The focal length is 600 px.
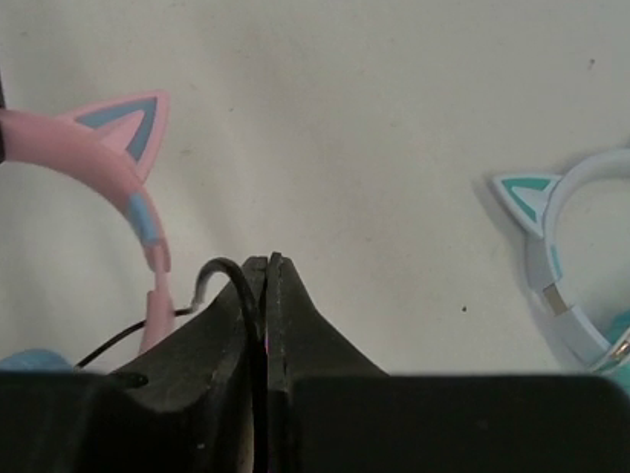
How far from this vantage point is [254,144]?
0.416 metres

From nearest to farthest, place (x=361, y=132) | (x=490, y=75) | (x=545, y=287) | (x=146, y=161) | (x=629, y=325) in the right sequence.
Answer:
1. (x=146, y=161)
2. (x=629, y=325)
3. (x=545, y=287)
4. (x=361, y=132)
5. (x=490, y=75)

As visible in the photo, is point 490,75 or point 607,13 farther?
point 607,13

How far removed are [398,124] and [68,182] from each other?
234 millimetres

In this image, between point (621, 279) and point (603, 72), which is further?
point (603, 72)

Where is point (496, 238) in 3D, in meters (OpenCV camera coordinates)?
(0.129, 0.001, 0.432)

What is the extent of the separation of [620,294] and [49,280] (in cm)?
39.1

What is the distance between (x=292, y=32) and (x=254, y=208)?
0.459ft

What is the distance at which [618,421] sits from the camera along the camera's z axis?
34mm

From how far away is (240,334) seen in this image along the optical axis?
0.094 meters

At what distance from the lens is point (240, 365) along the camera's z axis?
83 mm

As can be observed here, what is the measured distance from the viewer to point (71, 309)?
1.222 feet

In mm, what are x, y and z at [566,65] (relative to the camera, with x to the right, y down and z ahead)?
(200, -136, 474)

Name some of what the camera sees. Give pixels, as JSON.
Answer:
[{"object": "thin black cable", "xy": [240, 285]}, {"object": "pale band", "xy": [617, 166]}]

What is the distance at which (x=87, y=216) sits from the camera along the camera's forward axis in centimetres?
38.6

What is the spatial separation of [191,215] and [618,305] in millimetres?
307

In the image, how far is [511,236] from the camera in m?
0.434

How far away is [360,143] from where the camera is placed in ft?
1.412
